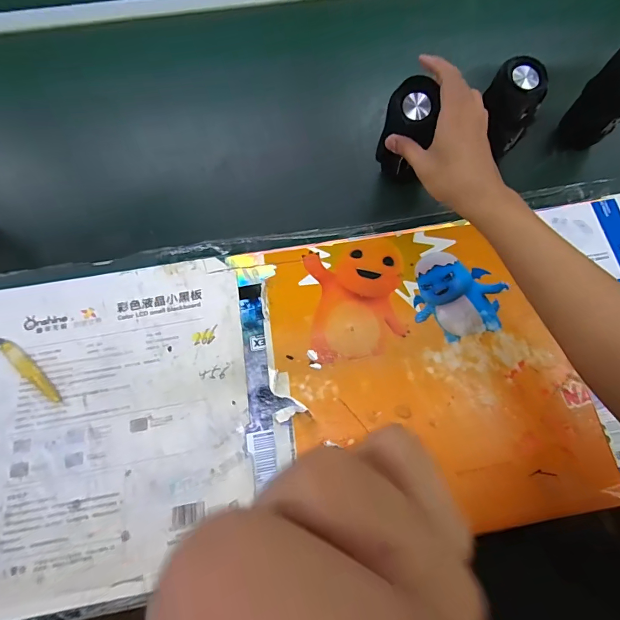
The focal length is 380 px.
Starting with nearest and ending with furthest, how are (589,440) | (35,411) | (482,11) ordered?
(589,440) → (35,411) → (482,11)

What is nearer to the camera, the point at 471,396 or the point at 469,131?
the point at 469,131

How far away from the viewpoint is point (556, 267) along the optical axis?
1.144 feet

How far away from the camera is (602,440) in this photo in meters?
0.416

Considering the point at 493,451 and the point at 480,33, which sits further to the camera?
the point at 480,33

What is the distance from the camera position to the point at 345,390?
0.464 m

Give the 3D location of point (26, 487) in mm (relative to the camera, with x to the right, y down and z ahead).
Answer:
(-311, 195, 465)

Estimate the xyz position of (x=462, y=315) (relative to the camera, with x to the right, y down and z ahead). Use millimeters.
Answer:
(198, 8, 479)

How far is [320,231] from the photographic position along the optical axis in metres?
0.535

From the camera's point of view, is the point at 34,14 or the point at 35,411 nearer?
the point at 35,411

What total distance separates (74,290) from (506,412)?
1.857 ft

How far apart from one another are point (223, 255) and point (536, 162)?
1.746 feet

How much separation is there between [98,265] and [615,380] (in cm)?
61.1

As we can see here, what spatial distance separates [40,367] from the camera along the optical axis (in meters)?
0.505

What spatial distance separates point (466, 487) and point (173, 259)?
0.461 metres

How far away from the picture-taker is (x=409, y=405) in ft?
1.482

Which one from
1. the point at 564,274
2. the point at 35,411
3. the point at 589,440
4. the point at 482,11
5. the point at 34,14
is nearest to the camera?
the point at 564,274

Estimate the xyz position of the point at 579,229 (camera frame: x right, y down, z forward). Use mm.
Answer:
(376, -112, 497)

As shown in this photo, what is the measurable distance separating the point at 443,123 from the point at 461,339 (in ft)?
0.836

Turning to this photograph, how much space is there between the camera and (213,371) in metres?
0.486

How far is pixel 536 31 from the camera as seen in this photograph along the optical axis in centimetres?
92.8

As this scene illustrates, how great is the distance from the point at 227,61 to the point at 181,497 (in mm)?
894

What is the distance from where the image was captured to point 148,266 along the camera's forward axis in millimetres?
539
